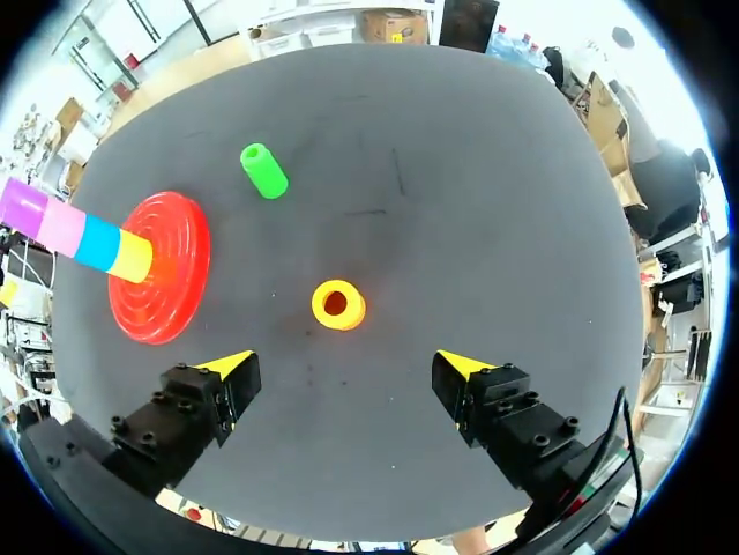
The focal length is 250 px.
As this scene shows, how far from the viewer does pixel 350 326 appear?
184 millimetres

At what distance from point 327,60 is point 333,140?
191mm

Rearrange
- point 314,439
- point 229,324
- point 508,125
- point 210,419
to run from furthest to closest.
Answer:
point 508,125
point 229,324
point 314,439
point 210,419

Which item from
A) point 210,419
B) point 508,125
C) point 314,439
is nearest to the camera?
point 210,419

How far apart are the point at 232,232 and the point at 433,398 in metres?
0.230

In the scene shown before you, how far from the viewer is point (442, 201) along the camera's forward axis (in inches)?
8.02

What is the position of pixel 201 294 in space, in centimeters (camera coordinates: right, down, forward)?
(-14.5, 2.3, 19.7)

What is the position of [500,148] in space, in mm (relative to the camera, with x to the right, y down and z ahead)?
(163, -136, 214)

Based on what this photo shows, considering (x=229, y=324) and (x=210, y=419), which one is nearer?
(x=210, y=419)

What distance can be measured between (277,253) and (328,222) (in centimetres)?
5.1

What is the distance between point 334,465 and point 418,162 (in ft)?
0.942

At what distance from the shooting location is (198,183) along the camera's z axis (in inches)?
9.09

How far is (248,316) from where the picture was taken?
0.633ft

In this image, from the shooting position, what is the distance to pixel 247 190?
8.71 inches

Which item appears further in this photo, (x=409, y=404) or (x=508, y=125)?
(x=508, y=125)

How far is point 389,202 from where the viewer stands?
207 mm

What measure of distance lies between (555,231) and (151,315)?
413mm

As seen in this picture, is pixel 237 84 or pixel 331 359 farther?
pixel 237 84

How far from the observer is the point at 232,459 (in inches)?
6.38

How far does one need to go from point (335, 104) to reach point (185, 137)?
22.9 cm

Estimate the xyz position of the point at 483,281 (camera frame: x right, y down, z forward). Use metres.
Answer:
(0.107, 0.010, 0.185)

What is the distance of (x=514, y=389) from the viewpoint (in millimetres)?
65

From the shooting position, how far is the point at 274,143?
232mm
